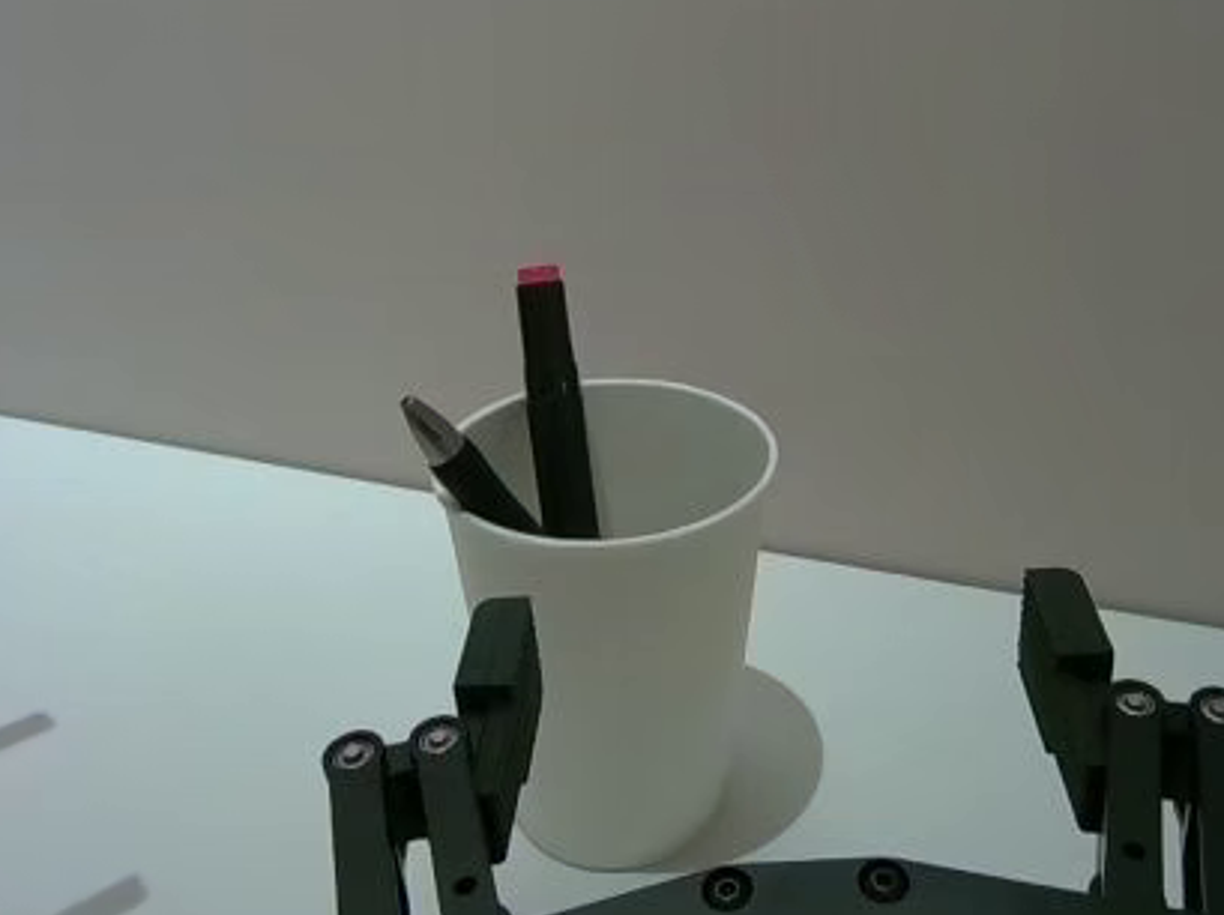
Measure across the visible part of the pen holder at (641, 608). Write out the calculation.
Actual span ~ 13.0 cm
Opposite edges: (550, 854), (623, 381)
Span in the image = sqrt((623 - 550)**2 + (854 - 381)**2) = 479 px
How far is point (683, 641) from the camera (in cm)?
28.9
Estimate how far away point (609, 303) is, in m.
0.452
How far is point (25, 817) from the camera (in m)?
0.337
